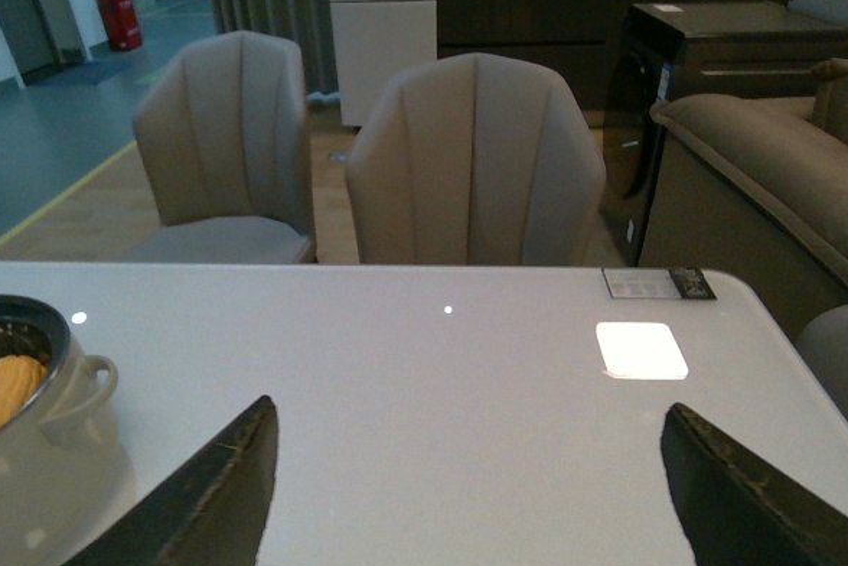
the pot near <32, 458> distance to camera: 0.39 m
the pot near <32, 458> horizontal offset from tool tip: left: 0.28 m
